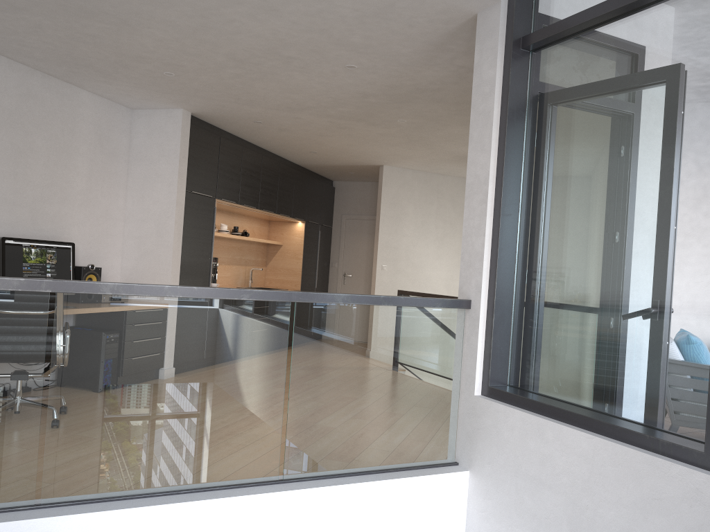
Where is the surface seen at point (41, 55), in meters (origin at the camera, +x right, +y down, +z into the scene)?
(-2.41, -1.62, 4.73)

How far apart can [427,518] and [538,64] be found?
95.3 inches

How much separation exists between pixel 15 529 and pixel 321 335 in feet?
4.72

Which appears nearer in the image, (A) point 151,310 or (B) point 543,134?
(A) point 151,310

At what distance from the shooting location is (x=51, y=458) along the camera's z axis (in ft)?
7.96

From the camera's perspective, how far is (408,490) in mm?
3078

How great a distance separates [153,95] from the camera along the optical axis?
5686mm

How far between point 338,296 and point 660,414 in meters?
1.47

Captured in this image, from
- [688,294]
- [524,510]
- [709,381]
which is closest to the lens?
[709,381]

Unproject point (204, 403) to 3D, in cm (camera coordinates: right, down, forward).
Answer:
(-66, 60, 270)

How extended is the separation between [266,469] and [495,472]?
1.14 m

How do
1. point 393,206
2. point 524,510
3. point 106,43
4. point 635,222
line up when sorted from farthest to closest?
point 393,206
point 106,43
point 524,510
point 635,222

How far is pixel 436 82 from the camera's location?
474cm

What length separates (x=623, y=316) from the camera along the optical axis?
2659 mm

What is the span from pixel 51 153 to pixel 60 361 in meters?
3.54

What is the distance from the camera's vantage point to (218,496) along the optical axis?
266cm

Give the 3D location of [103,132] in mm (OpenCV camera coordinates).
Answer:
(-2427, -1289, 5938)

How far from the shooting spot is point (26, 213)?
5.13 metres

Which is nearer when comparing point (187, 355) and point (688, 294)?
point (688, 294)

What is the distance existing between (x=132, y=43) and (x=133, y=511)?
322cm

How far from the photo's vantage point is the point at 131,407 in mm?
2560

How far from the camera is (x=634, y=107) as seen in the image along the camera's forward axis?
8.78 feet

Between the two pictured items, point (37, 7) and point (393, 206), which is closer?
point (37, 7)
